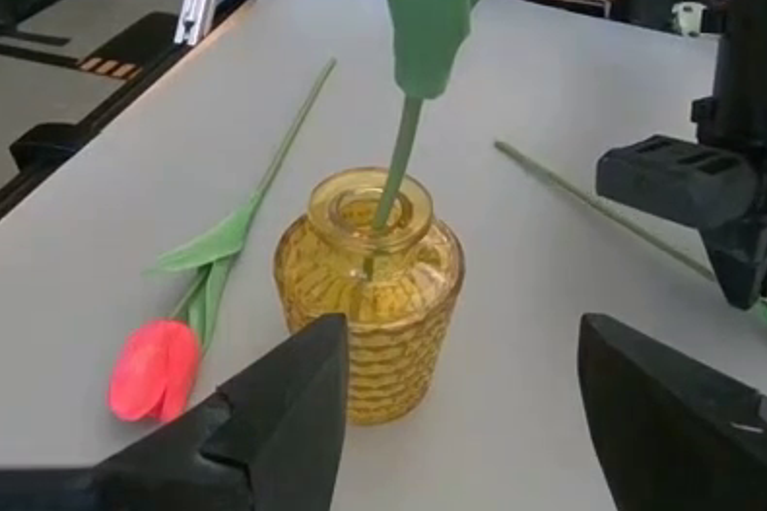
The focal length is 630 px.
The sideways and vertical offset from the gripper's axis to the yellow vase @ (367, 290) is 0.02 metres to the left and 0.04 metres down.
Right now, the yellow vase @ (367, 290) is 0.11 metres from the gripper tips.
